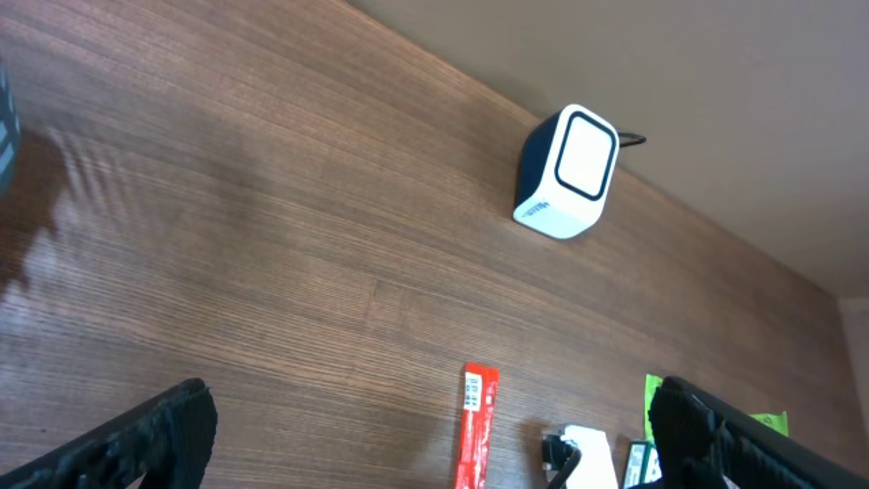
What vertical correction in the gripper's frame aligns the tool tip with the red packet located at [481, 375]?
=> down by 223 mm
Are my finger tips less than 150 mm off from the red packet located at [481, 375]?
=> no
